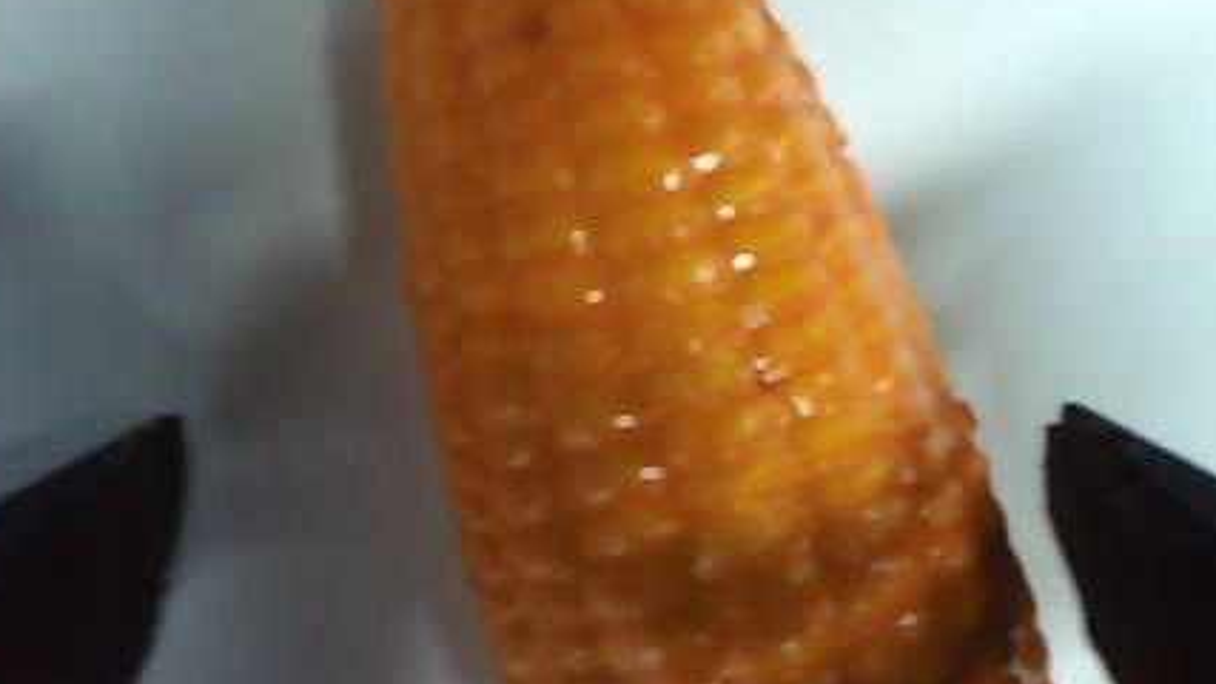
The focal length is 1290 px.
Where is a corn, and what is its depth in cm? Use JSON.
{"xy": [758, 617], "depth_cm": 10.8}
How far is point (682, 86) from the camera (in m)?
0.111
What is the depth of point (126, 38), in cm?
14.1
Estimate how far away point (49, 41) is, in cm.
14.0
